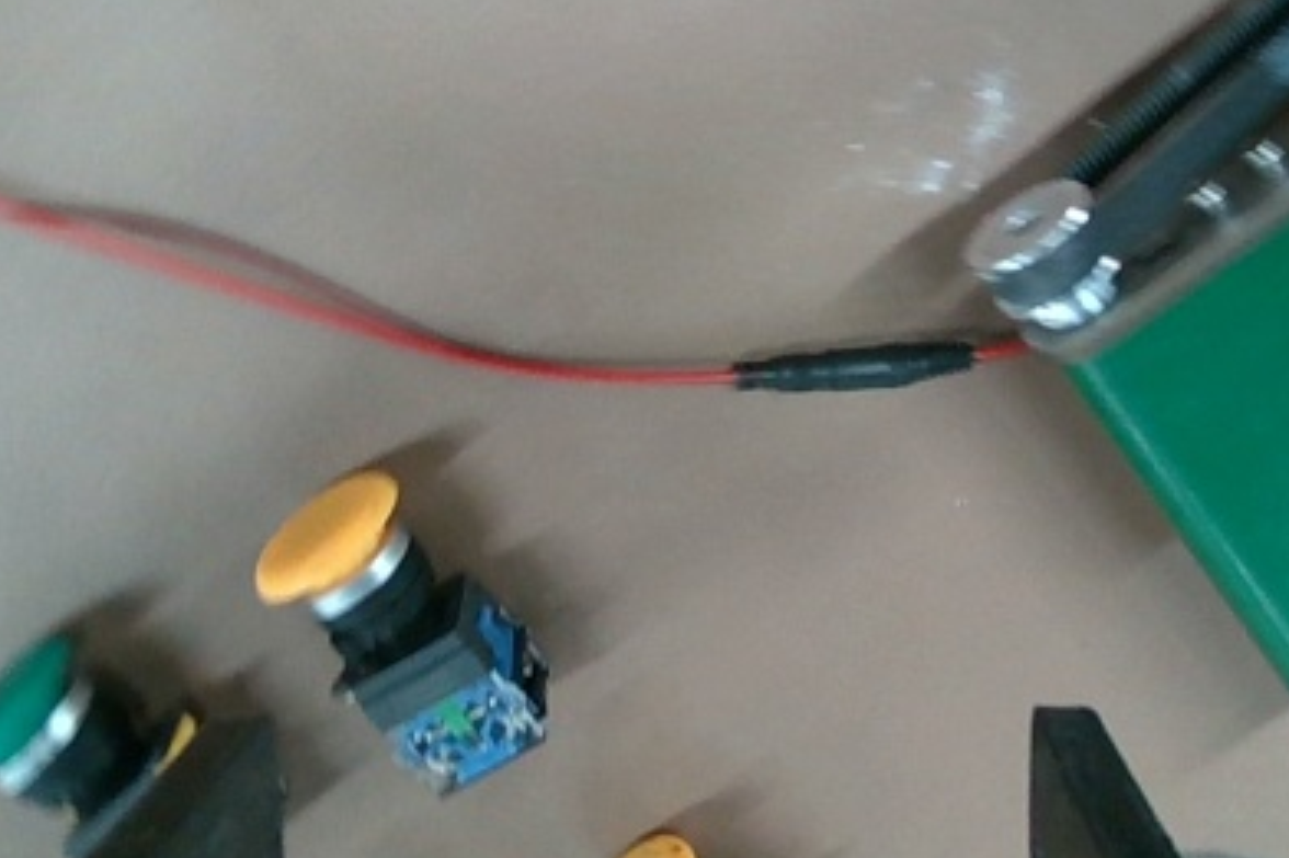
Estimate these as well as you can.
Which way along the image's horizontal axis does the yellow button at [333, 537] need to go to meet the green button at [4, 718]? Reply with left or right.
left
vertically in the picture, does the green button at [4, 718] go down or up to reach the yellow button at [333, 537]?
up
